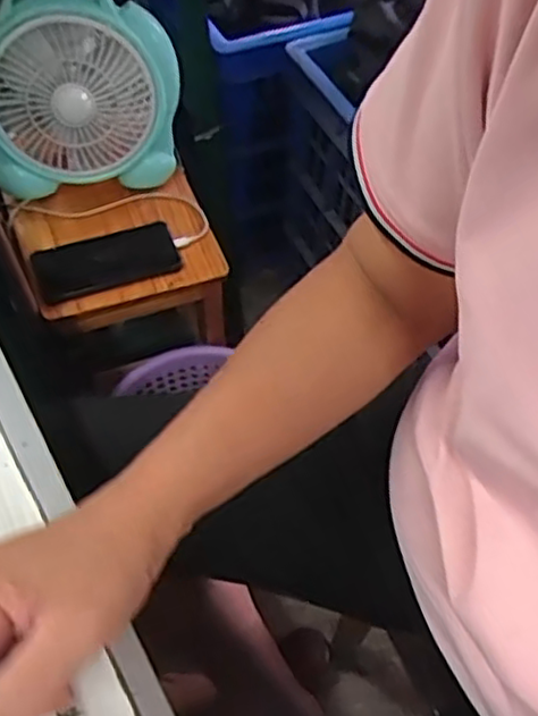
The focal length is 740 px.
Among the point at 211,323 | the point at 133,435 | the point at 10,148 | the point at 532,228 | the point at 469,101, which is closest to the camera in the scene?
the point at 532,228

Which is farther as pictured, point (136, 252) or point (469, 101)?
point (136, 252)

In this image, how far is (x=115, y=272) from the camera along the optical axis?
107.8 centimetres

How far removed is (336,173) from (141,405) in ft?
1.98

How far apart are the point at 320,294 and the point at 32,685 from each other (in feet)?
0.78

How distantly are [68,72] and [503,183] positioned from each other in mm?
708

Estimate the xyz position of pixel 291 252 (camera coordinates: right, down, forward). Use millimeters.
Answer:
(44, -205, 1472)

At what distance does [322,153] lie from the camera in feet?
3.65

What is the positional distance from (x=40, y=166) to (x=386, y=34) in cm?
50.8

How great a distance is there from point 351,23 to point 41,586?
1.00m

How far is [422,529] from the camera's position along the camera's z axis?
1.283 feet

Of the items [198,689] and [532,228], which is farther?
[198,689]

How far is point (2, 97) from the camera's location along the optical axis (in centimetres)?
82.6

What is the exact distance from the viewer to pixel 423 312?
411mm

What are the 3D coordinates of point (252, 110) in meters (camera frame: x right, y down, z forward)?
(-0.024, -0.365, 1.125)

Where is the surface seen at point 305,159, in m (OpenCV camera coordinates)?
(0.057, -0.301, 1.151)

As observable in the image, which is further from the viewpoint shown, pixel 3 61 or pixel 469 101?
pixel 3 61

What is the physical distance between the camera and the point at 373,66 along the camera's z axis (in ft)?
3.39

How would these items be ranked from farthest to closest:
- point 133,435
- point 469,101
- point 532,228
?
point 133,435 > point 469,101 > point 532,228

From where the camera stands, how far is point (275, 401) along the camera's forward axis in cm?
37.4

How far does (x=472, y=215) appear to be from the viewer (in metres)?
0.28

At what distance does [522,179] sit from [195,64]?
32.89 inches

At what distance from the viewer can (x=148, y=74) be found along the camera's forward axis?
2.859 feet
